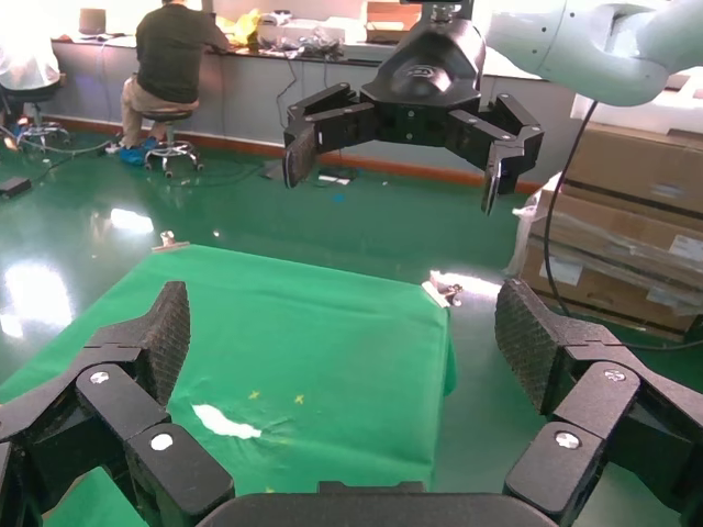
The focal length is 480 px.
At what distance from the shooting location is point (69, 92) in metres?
3.606

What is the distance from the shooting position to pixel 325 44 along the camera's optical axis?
2969 mm

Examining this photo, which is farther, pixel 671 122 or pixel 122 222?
pixel 122 222

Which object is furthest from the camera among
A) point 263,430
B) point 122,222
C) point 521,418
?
point 122,222

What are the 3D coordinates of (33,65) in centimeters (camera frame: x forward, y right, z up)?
(300.2, -210.8, 131.7)

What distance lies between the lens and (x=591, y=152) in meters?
1.792

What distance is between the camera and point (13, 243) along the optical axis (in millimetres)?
2258

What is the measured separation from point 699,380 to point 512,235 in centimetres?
112.0

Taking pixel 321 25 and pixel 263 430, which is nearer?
pixel 263 430

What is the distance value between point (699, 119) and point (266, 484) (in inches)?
75.51

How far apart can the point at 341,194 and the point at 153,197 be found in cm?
114.4

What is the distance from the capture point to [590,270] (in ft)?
6.434

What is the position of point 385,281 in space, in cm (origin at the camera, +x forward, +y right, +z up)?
(88.0, 5.9, -3.4)

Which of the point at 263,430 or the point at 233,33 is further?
the point at 233,33

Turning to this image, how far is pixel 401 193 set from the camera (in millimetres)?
3088

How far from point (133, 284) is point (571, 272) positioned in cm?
173.3

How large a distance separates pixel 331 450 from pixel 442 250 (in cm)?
202.8

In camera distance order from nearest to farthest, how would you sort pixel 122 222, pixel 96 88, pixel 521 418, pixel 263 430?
pixel 263 430
pixel 521 418
pixel 122 222
pixel 96 88

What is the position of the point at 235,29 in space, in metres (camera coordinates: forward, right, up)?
(3.115, -0.770, 1.551)

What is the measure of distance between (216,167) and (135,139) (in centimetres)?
65.7

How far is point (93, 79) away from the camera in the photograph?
3495 millimetres

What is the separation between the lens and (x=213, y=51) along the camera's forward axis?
3115mm

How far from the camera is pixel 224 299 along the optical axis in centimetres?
80.2
